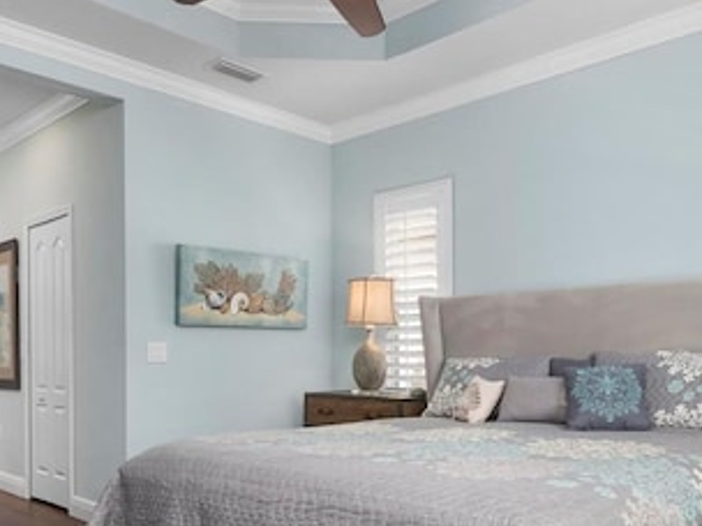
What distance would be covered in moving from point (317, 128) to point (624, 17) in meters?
2.58

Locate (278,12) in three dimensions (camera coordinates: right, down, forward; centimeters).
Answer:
(-41, -147, 446)

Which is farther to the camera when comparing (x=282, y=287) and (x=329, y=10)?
(x=282, y=287)

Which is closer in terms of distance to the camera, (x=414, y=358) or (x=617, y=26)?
(x=617, y=26)

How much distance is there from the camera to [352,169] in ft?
18.4

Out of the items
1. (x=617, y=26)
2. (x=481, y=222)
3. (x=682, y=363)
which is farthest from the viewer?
(x=481, y=222)

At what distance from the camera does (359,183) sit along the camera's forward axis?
5522 millimetres

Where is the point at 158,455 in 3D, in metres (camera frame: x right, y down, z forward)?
(-0.72, 0.74, 2.68)

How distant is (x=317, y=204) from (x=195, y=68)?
4.64ft

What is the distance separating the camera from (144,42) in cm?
435

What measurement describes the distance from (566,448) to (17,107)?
486 cm

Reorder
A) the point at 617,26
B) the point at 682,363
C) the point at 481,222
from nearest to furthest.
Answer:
the point at 682,363 → the point at 617,26 → the point at 481,222

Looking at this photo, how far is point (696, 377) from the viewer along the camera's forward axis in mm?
3018

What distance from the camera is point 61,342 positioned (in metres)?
5.30

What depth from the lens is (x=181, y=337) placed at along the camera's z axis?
476 centimetres

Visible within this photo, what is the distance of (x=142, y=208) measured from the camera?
468 centimetres

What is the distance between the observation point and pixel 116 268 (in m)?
4.65

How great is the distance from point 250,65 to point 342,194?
138 cm

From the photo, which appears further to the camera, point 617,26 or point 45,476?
point 45,476

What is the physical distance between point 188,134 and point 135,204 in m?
0.64

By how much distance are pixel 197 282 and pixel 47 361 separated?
1.55m

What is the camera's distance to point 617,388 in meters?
3.01

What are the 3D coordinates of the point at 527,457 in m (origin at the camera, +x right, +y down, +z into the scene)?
(0.60, 0.66, 2.24)
